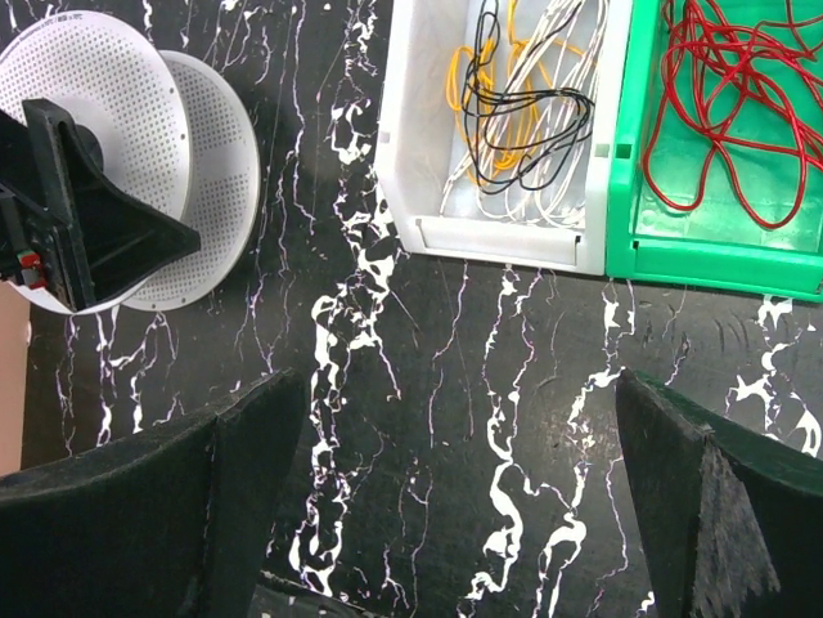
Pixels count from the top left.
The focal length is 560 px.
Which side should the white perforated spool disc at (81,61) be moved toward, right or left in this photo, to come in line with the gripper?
right
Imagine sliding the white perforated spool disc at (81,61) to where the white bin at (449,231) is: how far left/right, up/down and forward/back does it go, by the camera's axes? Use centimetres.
24.3 to the right, 11.8 down, 4.2 back
